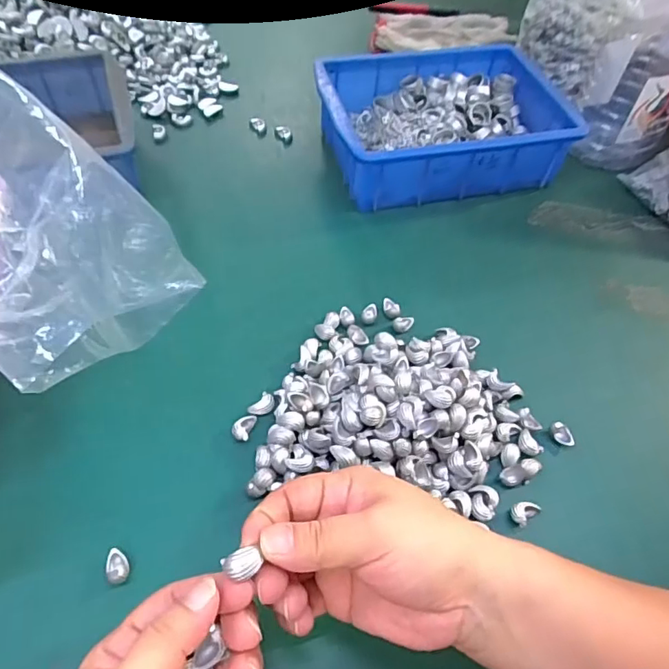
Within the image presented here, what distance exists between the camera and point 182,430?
36.7cm

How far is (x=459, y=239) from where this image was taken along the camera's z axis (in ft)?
1.68

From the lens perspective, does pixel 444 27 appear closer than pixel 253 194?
No

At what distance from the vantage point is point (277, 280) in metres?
0.45

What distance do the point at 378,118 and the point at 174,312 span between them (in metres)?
0.31

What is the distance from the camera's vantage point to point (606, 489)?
368 millimetres

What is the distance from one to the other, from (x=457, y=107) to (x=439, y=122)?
0.114 feet

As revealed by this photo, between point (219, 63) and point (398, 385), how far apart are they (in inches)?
20.25

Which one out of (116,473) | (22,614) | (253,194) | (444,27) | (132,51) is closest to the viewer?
(22,614)

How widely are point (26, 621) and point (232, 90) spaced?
1.856ft

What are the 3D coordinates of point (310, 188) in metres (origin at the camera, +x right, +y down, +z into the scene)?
(-0.025, -0.152, 0.539)

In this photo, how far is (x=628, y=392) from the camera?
0.41 meters

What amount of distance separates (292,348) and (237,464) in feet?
0.34

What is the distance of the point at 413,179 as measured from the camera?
0.50 meters

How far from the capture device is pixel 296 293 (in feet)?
1.46

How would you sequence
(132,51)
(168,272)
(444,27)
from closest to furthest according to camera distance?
(168,272)
(132,51)
(444,27)

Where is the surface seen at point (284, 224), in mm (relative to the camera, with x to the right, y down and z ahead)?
(-48, -107, 500)

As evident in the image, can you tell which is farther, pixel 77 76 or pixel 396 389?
pixel 77 76

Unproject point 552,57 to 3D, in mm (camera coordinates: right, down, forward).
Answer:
(254, -323, 601)

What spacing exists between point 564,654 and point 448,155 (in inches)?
16.00

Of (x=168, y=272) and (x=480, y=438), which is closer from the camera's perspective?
(x=480, y=438)

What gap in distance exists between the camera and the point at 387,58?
55.7 centimetres

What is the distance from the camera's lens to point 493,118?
1.811ft
